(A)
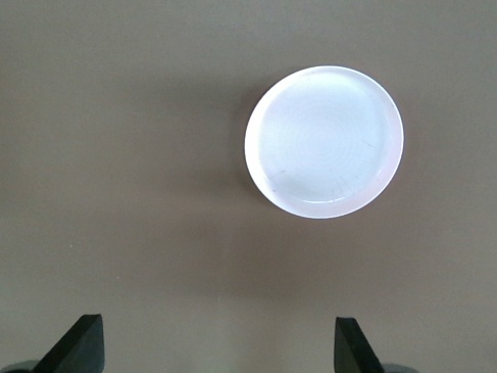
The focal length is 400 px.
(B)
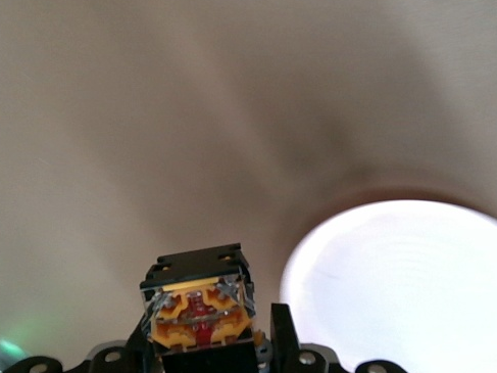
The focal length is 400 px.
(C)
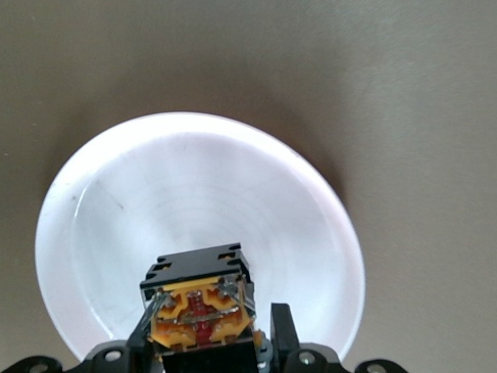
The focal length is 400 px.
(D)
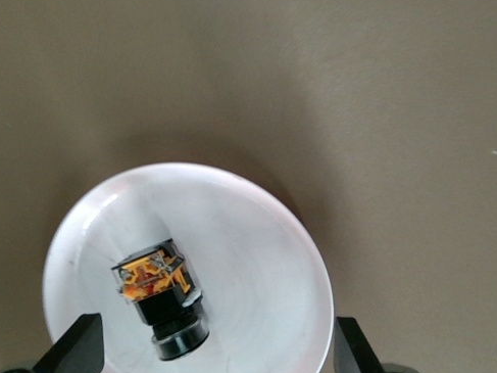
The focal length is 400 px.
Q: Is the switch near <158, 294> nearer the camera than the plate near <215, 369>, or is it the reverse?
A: switch
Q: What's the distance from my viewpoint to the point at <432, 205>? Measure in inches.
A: 9.2
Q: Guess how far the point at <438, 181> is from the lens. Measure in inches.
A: 9.1
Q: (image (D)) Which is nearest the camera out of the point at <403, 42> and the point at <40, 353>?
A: point at <403, 42>
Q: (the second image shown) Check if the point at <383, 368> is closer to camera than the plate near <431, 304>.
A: Yes
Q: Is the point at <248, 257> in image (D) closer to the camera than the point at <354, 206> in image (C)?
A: No
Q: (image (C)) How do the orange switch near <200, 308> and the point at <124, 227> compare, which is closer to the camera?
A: orange switch near <200, 308>
